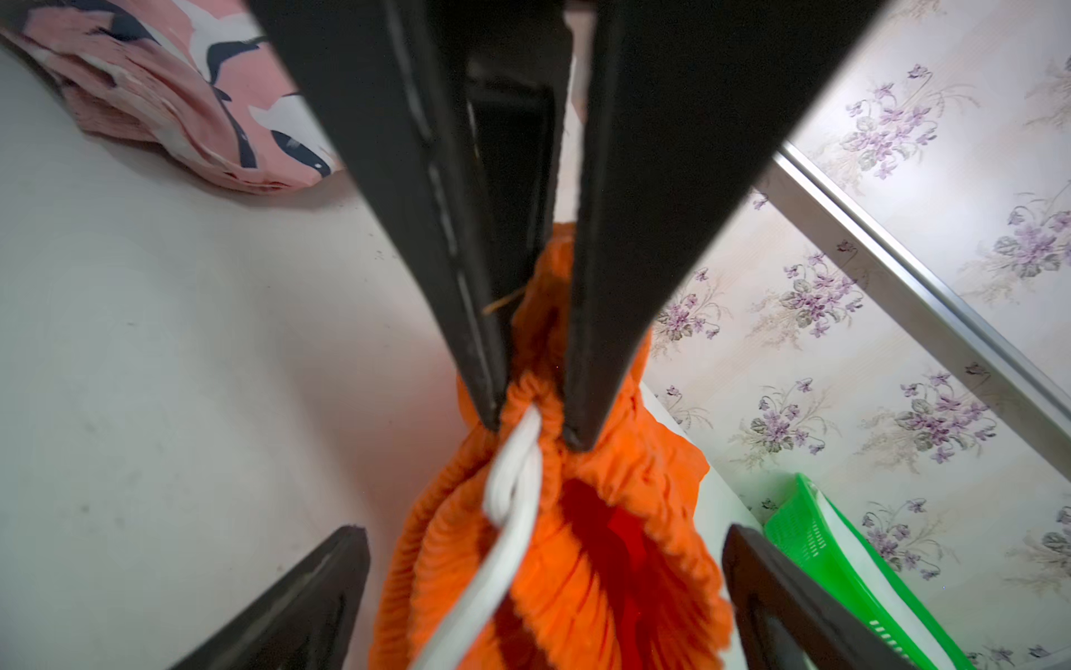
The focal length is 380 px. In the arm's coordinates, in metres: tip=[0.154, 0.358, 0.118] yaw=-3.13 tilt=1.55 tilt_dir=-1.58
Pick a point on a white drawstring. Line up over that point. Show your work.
White drawstring: pixel (515, 480)
Where the gripper would land: (538, 547)
Error right in the picture ≈ -0.027 m
Error up in the picture ≈ -0.013 m (measured in the arm's xy plane; from this camera angle, the point appears above the landing spot)
Picture right, in the arm's axes = (cos(yaw), sin(yaw)) = (cos(-3.13), sin(-3.13)) = (-1.000, -0.012)
Picture up, in the arm's axes = (-sin(yaw), cos(yaw)) = (0.012, -1.000)
Move = error right × picture right + error up × picture up = -0.027 × (-1.000, -0.012) + (-0.013) × (0.012, -1.000) = (0.027, 0.013) m
Target = tip + move = (0.154, 0.358) + (0.027, 0.013) = (0.181, 0.371) m
Distance to move = √(0.027² + 0.013²) = 0.030 m
Lined up before the move (within 0.02 m)? 0.030 ≥ 0.02, so no
